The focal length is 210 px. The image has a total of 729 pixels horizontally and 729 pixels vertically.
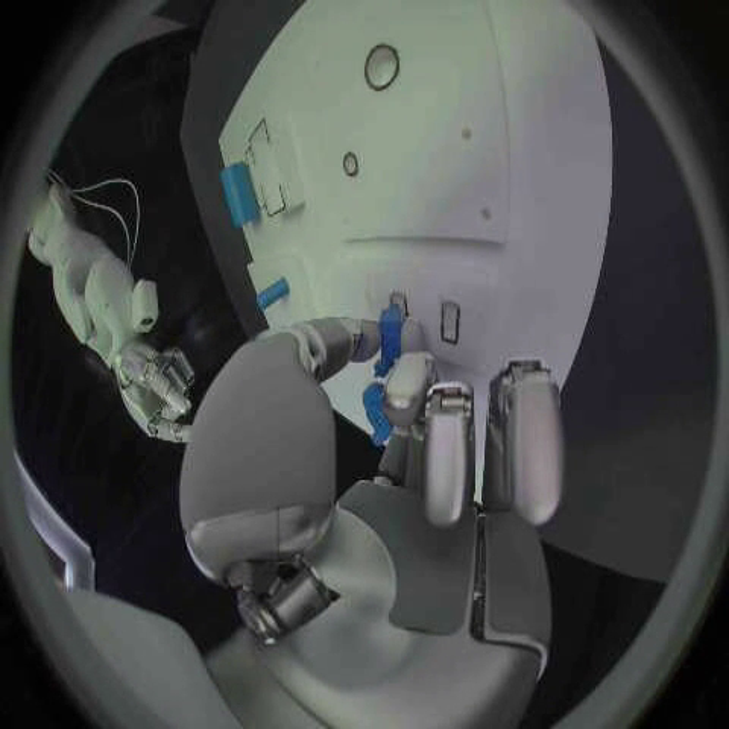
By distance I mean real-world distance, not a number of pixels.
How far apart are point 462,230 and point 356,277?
0.285ft

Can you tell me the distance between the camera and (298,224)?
0.17m

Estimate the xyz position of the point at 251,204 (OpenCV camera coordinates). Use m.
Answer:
(-0.133, -0.147, 0.186)

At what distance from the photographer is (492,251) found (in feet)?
0.28

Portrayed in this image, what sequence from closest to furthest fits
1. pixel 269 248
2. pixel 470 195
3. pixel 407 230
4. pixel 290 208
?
pixel 470 195 → pixel 407 230 → pixel 290 208 → pixel 269 248

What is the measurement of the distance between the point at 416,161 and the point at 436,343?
9.1 centimetres

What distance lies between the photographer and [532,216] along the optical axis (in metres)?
0.07

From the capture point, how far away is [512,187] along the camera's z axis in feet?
0.21

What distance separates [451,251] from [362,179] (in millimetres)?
64

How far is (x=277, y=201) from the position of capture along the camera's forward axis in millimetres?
147

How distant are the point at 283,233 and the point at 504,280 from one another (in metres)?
0.20

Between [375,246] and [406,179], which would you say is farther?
[375,246]

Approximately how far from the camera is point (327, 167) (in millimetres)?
117

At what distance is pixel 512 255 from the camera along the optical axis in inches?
3.18

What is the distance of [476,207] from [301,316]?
8.14 inches

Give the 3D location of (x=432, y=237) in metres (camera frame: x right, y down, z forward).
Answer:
(0.035, -0.057, 0.103)

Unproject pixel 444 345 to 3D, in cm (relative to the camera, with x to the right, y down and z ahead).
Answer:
(5.1, -1.1, 13.3)

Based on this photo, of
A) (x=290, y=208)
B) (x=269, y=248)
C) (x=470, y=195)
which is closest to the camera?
(x=470, y=195)

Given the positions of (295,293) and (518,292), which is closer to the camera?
(518,292)

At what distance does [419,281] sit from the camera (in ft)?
0.40

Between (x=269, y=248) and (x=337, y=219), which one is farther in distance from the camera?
(x=269, y=248)

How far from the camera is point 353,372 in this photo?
24.5 centimetres
